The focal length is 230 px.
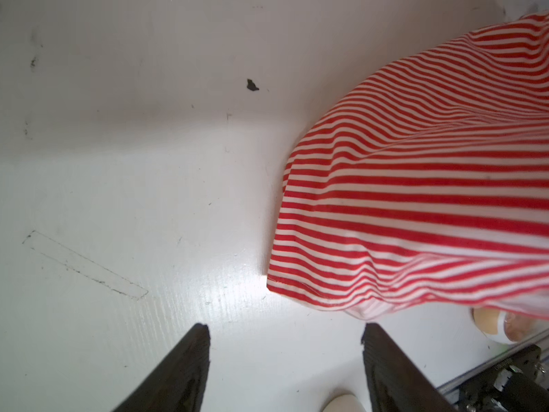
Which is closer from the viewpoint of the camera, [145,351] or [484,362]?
[145,351]

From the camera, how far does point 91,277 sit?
0.645ft

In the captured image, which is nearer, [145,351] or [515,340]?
[145,351]

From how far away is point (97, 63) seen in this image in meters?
0.173

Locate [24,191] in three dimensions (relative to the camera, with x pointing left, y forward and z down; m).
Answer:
(0.179, 0.176, -0.010)

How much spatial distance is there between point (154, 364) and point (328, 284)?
0.184 metres

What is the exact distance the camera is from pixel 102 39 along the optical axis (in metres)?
0.172

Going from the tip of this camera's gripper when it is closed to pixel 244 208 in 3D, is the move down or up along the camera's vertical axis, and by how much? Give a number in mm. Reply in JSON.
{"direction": "up", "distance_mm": 48}

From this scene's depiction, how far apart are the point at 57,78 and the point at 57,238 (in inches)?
4.25

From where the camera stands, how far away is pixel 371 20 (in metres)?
0.219

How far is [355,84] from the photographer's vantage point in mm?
225

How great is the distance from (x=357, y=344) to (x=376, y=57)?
311 millimetres

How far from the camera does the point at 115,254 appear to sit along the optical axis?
19.8 centimetres

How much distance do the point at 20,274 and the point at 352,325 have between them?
1.035 ft

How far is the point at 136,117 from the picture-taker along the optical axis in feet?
0.606

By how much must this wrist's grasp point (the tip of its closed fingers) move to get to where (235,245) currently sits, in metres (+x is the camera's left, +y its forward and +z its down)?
(0.041, 0.129, -0.016)

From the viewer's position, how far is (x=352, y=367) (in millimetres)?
291

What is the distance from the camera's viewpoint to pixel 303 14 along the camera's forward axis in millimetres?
202

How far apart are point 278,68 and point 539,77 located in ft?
0.752

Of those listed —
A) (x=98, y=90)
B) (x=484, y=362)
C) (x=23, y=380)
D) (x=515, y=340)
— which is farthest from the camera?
(x=484, y=362)

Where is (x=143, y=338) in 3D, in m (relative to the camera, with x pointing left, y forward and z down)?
(0.118, 0.216, 0.112)

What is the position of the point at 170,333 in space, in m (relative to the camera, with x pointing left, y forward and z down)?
(0.097, 0.222, 0.112)

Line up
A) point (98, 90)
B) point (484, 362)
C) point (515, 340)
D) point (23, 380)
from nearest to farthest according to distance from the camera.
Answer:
point (98, 90) < point (23, 380) < point (515, 340) < point (484, 362)

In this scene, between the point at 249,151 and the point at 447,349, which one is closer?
the point at 249,151

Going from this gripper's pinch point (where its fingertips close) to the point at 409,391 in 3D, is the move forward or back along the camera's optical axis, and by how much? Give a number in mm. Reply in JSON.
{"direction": "back", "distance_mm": 35}

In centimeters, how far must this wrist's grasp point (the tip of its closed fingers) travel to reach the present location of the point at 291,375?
21.9

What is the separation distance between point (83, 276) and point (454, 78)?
0.356m
